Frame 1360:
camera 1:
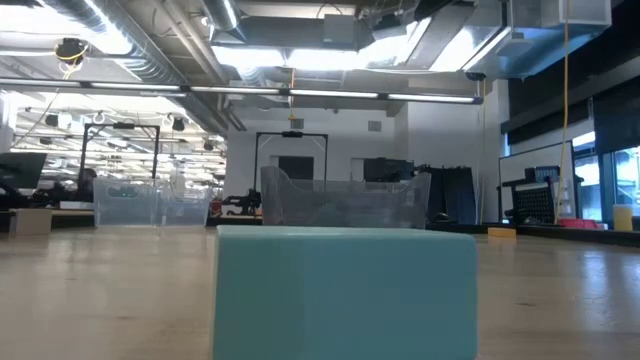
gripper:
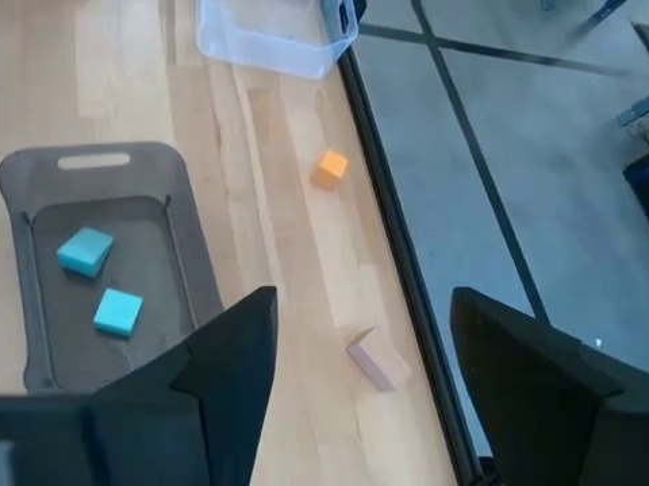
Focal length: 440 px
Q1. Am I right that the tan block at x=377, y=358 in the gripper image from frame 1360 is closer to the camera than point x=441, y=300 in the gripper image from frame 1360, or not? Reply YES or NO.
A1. YES

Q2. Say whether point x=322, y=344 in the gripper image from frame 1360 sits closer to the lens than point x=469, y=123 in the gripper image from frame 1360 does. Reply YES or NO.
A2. YES

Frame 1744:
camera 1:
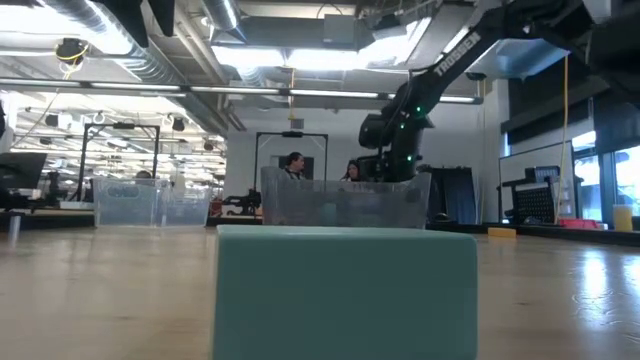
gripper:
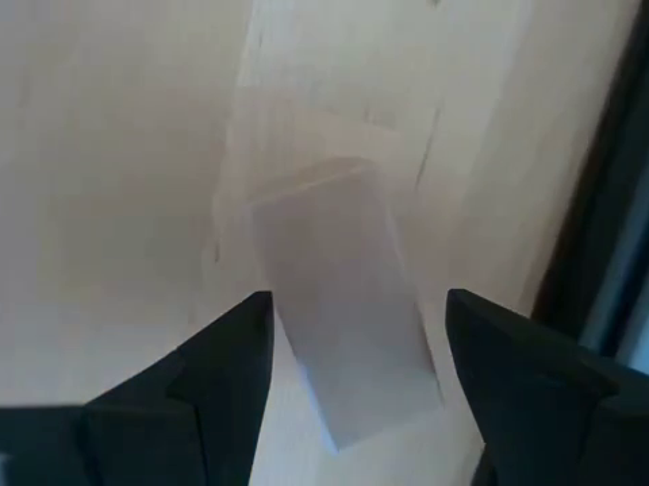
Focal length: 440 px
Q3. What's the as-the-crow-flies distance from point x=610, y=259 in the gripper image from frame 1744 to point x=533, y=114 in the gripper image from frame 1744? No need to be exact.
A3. 2 in

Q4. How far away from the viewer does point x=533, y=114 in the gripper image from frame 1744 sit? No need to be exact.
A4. 5 in

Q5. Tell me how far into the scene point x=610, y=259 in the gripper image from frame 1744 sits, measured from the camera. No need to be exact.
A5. 5 in

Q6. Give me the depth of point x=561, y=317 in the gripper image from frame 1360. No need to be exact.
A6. 75 in

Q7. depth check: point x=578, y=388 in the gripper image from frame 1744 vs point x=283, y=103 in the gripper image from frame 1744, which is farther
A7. Point x=283, y=103 in the gripper image from frame 1744

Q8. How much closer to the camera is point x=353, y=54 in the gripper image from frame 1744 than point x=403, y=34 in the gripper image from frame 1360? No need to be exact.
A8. 81 in

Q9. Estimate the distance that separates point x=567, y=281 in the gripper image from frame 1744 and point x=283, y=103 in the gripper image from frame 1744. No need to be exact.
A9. 4 in

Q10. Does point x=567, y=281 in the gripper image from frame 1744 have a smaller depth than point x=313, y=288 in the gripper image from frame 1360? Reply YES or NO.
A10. YES

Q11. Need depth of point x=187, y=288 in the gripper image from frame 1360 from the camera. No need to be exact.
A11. 17 in

